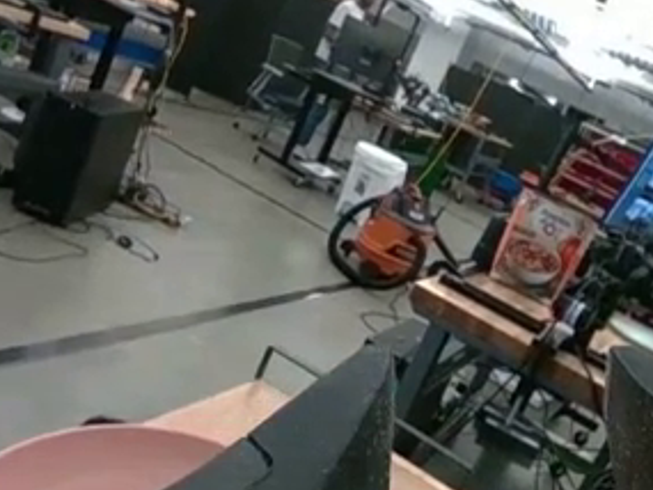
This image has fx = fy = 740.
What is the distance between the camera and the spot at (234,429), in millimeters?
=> 557
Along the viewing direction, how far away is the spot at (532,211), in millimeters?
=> 2291
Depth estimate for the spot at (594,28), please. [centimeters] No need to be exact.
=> 506
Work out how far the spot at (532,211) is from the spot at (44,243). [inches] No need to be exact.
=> 84
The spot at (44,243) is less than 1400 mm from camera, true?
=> no
